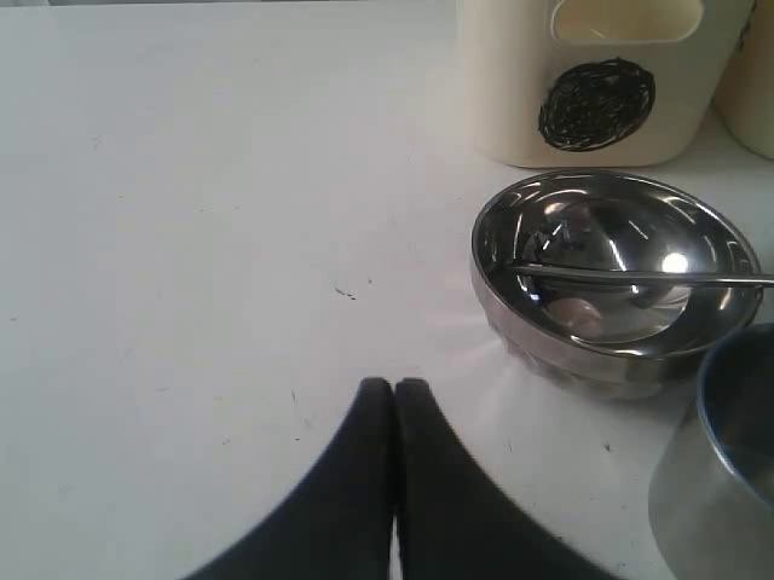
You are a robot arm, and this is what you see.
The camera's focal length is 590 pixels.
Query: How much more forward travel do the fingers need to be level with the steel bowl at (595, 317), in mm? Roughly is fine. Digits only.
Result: 140
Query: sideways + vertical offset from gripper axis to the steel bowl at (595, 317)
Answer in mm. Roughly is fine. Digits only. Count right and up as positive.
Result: [+92, -44]
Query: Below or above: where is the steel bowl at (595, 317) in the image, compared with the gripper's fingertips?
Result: above
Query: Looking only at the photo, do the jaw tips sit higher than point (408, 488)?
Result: yes
